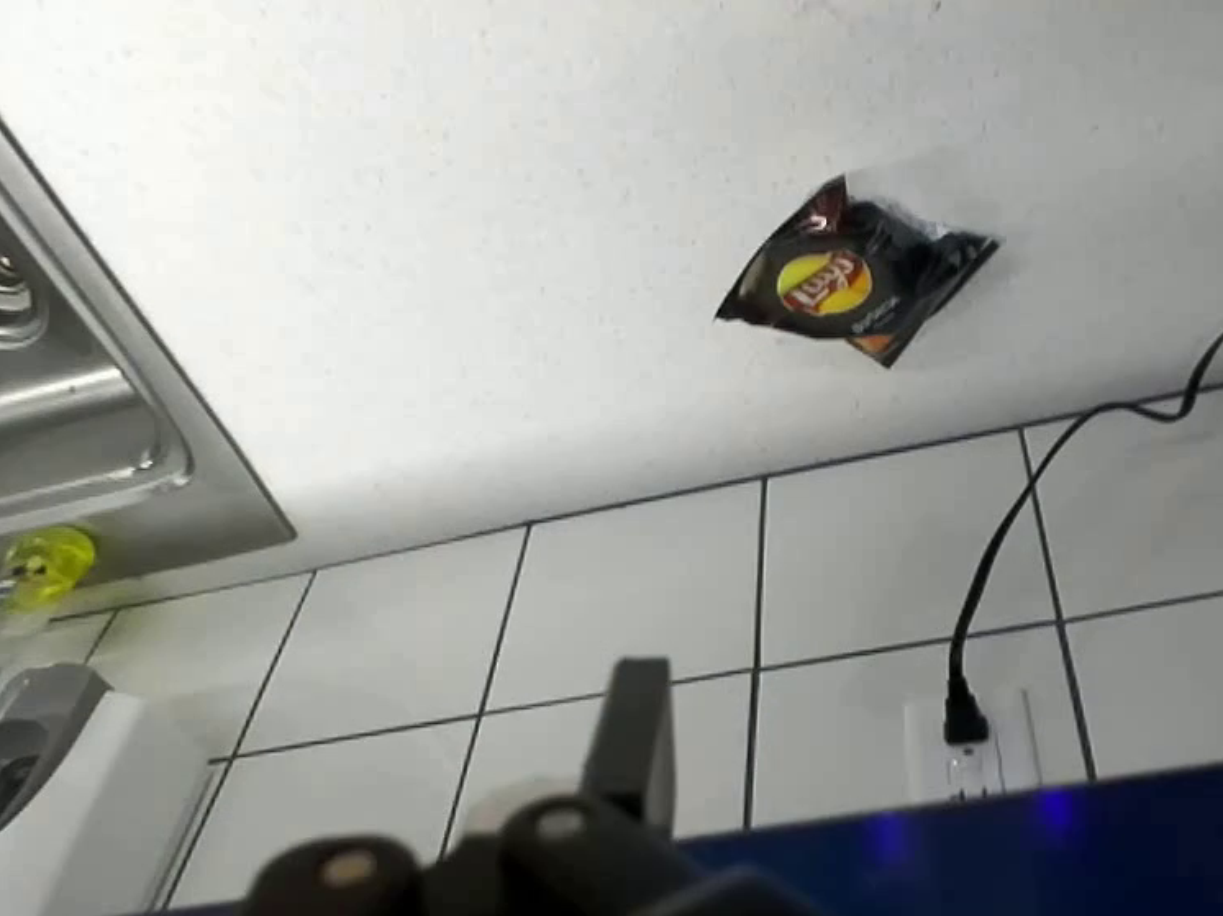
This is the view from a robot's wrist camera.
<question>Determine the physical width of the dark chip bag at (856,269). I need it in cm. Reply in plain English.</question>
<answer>For the dark chip bag at (856,269), the width is 9.4 centimetres.</answer>
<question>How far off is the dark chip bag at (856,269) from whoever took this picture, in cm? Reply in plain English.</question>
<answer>The range from the camera to the dark chip bag at (856,269) is 76.3 centimetres.</answer>
